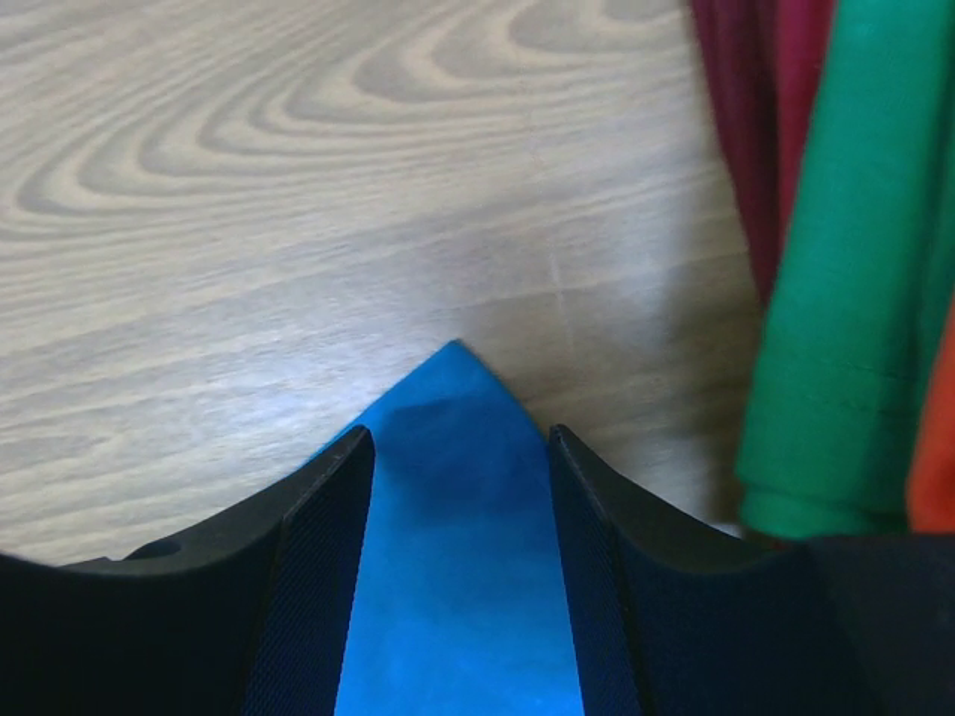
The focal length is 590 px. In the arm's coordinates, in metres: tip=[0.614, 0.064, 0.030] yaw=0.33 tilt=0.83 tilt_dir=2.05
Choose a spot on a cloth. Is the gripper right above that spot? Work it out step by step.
Cloth: at (458, 633)
Where the gripper would land: (462, 434)
Error right in the image ≈ -0.002 m
Error up in the image ≈ -0.056 m
Image right, in the arm's axes = (cos(yaw), sin(yaw)) = (cos(0.33), sin(0.33)) = (0.946, 0.324)
Image up, in the arm's axes = (-sin(yaw), cos(yaw)) = (-0.324, 0.946)
Move = error right × image right + error up × image up = -0.002 × (0.946, 0.324) + (-0.056) × (-0.324, 0.946) = (0.016, -0.054) m
Goal = tip + move = (0.614, 0.064) + (0.016, -0.054) = (0.630, 0.010) m
Length of the move = √(0.016² + (-0.054)²) = 0.056 m
Lined up (within 0.02 m)? 0.056 ≥ 0.02, so no
